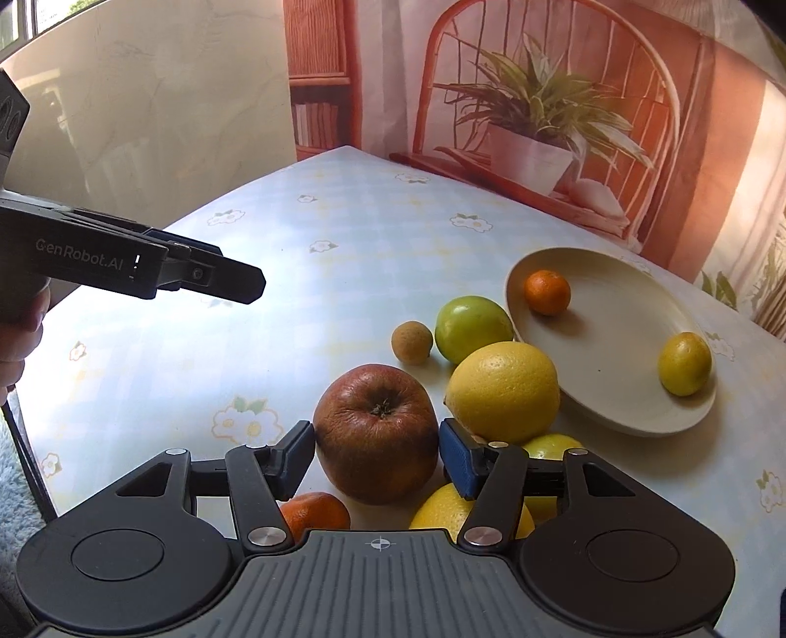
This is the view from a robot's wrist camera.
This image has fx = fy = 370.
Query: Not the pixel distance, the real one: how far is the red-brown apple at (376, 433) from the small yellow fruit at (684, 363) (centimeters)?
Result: 22.8 cm
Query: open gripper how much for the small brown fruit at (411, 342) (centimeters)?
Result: 2.7 cm
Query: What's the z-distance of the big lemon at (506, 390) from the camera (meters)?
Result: 0.169 m
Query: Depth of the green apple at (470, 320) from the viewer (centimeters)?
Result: 21.3 cm
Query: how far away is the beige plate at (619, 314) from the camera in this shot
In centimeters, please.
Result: 26.8 cm
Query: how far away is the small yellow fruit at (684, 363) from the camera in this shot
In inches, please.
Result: 7.6 in
